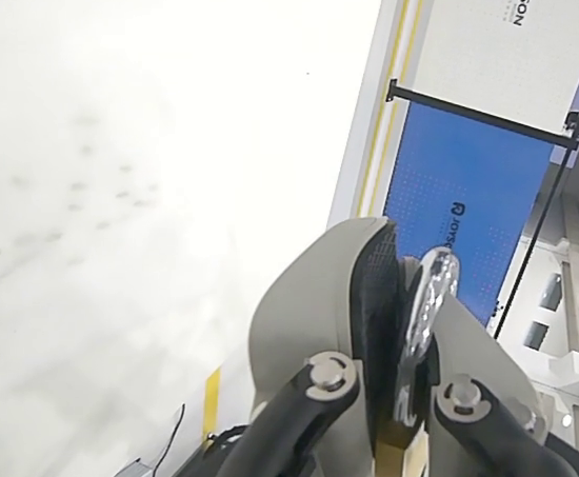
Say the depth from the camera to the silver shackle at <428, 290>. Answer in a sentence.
The distance from the camera to the silver shackle at <428, 290> is 0.11 metres.
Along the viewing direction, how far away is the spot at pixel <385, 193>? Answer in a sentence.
The distance from the camera to the spot at pixel <385, 193> comes out to 3.25 metres.
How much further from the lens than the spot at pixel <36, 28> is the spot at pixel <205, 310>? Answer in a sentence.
Compared with the spot at pixel <36, 28>, the spot at pixel <205, 310> is farther from the lens by 0.22 metres.
